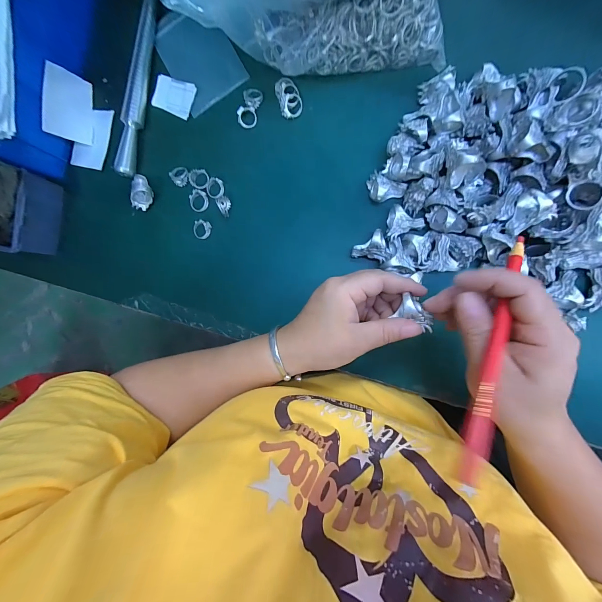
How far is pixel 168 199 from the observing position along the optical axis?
33.5cm

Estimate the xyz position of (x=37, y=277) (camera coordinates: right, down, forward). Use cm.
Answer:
(-34.9, -3.1, 37.2)

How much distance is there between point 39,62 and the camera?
29.9 centimetres

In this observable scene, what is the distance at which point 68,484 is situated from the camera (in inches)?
5.34

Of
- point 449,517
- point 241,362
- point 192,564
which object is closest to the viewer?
point 192,564

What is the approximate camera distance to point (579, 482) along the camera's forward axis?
186mm

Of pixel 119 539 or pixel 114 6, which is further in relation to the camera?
pixel 114 6

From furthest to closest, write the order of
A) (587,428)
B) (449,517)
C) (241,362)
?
(587,428) > (241,362) > (449,517)

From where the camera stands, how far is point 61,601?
95 millimetres

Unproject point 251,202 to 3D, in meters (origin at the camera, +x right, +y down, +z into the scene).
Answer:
(-0.058, -0.114, 0.327)

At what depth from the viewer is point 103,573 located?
10.5 cm

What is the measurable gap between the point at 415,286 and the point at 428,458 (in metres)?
0.128

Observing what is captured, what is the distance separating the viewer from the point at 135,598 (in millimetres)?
101

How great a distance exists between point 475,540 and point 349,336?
13.7 centimetres

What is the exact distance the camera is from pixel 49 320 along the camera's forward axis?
51.60 inches

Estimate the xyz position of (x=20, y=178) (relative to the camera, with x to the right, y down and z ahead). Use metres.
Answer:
(-0.302, -0.132, 0.302)

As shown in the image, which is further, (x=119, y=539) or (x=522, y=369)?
(x=522, y=369)

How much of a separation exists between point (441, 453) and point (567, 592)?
0.259ft

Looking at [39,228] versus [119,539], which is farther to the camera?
[39,228]

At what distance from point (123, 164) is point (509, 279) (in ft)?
1.306

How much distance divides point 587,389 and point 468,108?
11.82 inches

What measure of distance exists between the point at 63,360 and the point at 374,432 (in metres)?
1.555

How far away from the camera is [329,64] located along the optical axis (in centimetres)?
28.6
